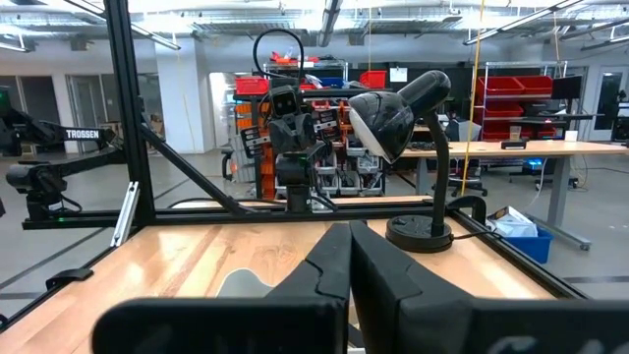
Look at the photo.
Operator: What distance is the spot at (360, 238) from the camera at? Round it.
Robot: 0.1 m from the camera.
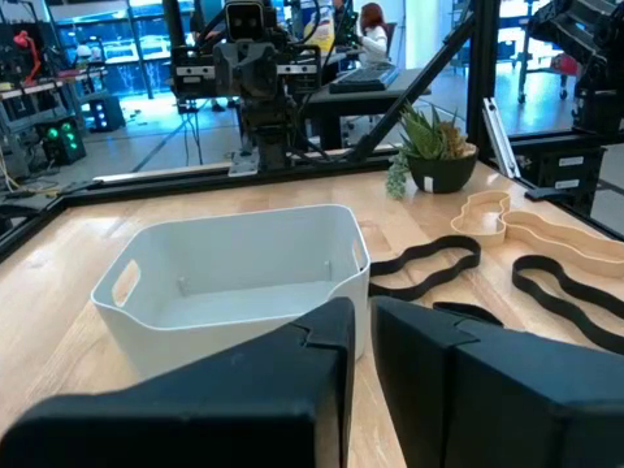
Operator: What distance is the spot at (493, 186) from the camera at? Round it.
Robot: 0.6 m from the camera.
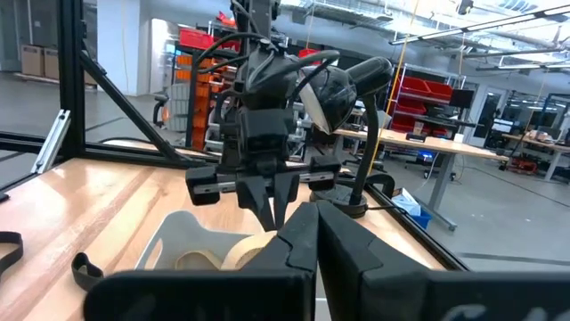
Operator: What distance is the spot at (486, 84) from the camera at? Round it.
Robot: 5.0 m from the camera.
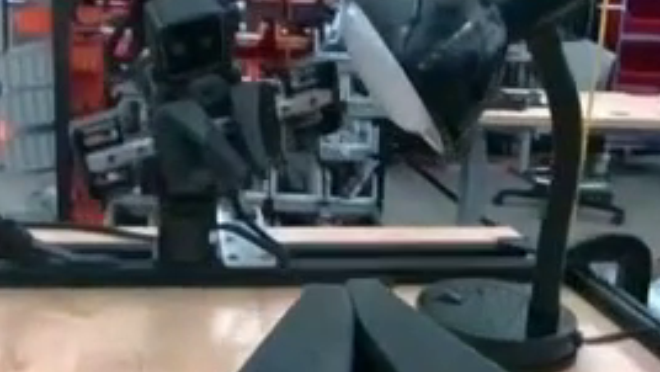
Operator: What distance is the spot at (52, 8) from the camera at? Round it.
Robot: 2.4 m from the camera.
